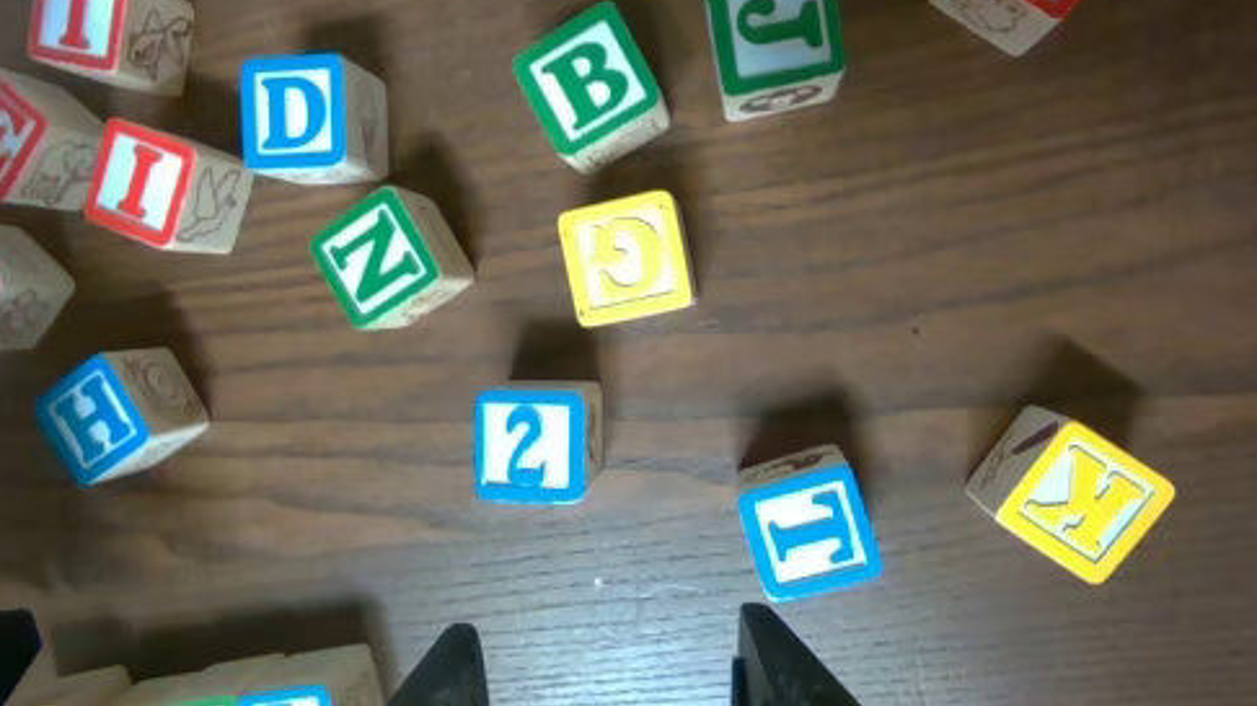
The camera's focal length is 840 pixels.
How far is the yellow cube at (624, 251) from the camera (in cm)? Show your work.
Real size ≈ 3.0 cm
Edge pixels: (613, 202), (639, 316)
Apparent size = √((639 − 613)² + (316 − 202)²) = 117 px
Depth = focal length × real size ÷ apparent size = 840 × 3.0 ÷ 117 = 21.5 cm
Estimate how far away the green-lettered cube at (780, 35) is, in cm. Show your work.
Real size ≈ 3.0 cm
Edge pixels: (714, 48), (839, 24)
Apparent size = √((839 − 714)² + (48 − 24)²) = 127 px
Depth = focal length × real size ÷ apparent size = 840 × 3.0 ÷ 127 = 19.8 cm
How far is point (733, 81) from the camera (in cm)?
20.6
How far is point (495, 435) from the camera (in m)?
0.22
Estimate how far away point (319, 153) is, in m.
0.23
